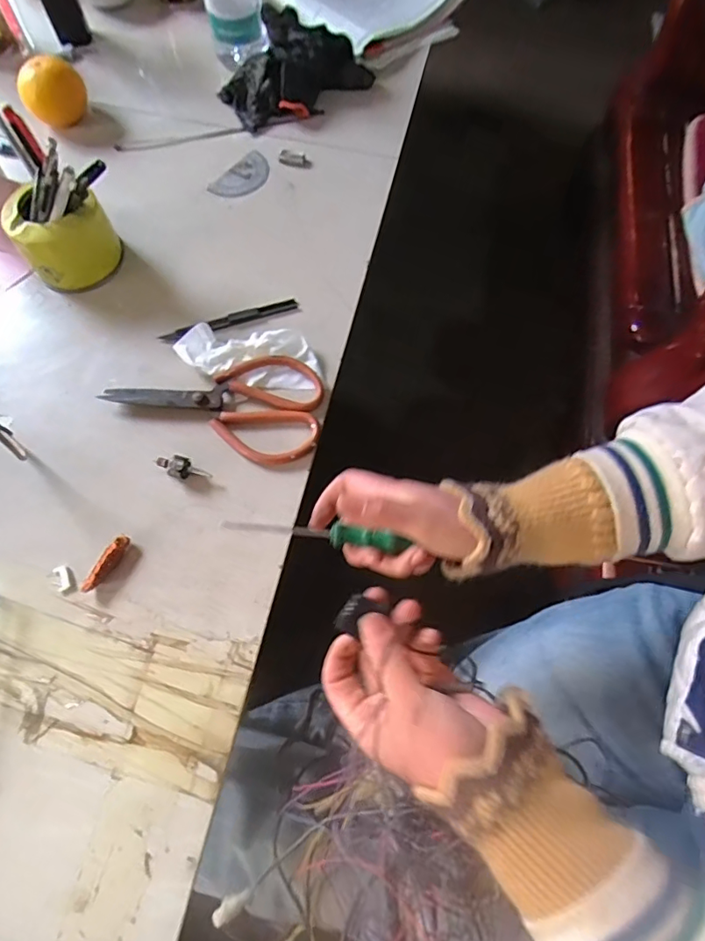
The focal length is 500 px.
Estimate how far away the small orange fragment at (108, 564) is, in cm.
42.1
